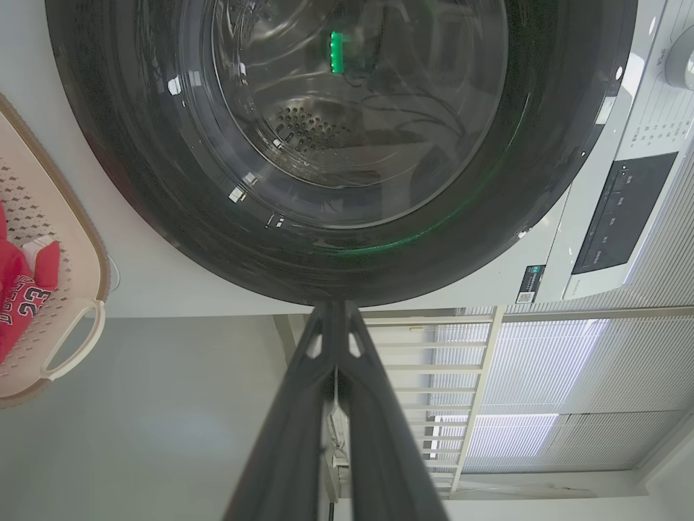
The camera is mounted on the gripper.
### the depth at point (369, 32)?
Depth: 31.3 centimeters.

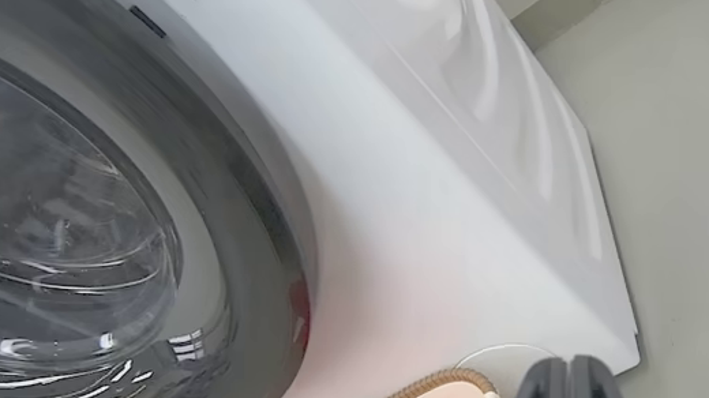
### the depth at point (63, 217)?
Depth: 53.9 centimeters.

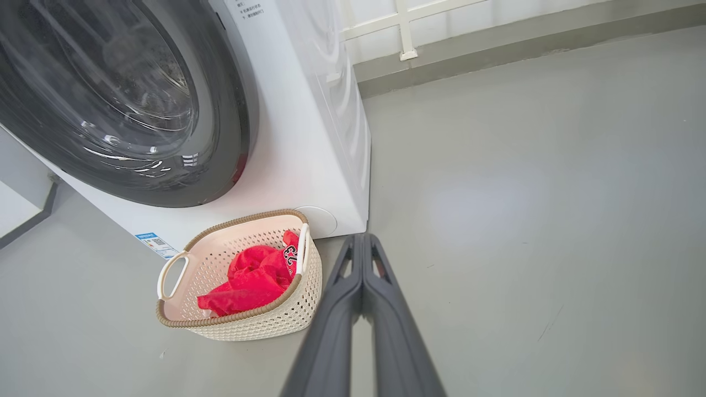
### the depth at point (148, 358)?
Depth: 54.6 centimeters.

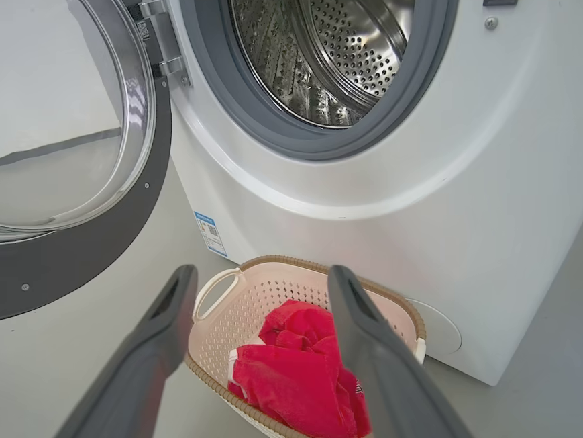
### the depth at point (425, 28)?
Depth: 26.7 centimeters.

